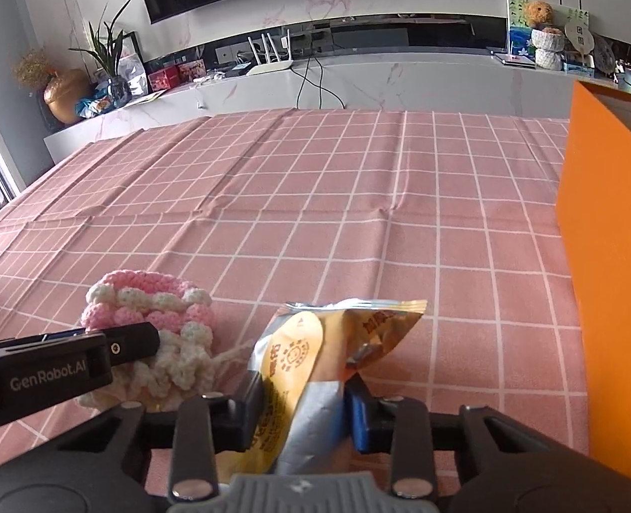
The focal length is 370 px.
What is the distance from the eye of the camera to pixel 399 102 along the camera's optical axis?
1.358 meters

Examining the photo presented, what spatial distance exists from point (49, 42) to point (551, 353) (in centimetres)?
276.8

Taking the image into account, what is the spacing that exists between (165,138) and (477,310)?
0.582m

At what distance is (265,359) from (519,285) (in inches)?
6.73

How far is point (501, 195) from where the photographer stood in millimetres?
295

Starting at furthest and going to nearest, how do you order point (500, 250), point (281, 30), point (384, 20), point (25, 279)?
point (281, 30) → point (384, 20) → point (25, 279) → point (500, 250)

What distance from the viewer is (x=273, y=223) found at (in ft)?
1.028

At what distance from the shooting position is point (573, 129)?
0.685ft

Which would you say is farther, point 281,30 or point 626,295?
point 281,30

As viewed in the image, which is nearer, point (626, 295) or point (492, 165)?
point (626, 295)

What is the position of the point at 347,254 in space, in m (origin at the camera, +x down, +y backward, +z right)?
(-0.001, -0.266, 0.023)

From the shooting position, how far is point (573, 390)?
0.153m

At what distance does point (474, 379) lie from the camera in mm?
173

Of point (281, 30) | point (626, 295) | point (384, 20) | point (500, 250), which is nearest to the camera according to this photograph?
point (626, 295)

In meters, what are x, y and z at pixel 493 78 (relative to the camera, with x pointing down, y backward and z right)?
(-0.682, -1.183, 0.666)

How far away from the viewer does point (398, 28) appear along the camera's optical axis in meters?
1.376

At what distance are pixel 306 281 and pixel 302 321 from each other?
0.114 meters

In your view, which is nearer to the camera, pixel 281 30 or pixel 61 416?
pixel 61 416

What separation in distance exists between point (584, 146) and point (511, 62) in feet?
4.408

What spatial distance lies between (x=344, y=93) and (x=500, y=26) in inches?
30.51

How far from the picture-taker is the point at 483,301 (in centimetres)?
21.1

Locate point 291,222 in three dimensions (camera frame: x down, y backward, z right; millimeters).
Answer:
(-28, -309, -20)

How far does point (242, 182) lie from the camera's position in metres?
0.385
